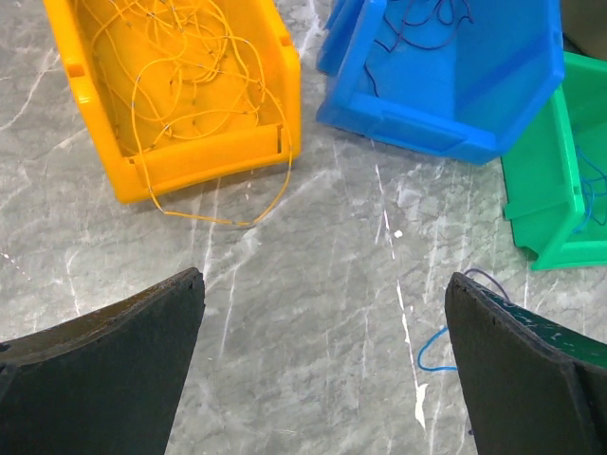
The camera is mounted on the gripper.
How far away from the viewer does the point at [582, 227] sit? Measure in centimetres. 39.0
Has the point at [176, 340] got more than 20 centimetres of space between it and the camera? no
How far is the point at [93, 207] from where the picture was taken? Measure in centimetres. 27.2
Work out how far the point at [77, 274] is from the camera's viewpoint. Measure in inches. 10.3
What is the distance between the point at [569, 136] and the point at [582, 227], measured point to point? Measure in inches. 5.3
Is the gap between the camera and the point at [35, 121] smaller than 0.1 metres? no
